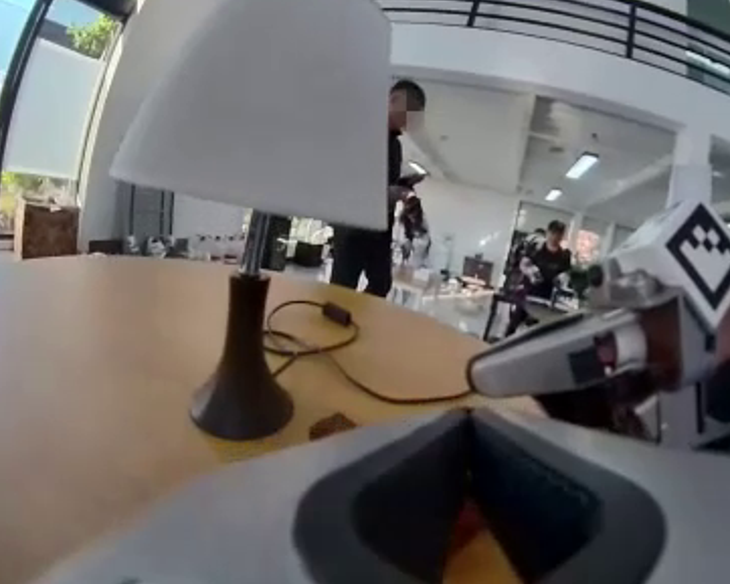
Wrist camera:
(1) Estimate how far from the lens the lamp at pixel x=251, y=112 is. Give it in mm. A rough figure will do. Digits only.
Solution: 142
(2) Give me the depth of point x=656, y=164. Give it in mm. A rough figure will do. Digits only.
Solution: 2371
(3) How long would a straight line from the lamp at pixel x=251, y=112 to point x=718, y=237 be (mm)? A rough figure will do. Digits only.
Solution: 270
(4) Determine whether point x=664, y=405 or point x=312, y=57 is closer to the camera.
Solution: point x=664, y=405
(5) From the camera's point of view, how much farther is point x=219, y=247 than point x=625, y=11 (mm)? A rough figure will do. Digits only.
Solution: 2689
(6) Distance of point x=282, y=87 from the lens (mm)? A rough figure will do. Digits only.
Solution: 147
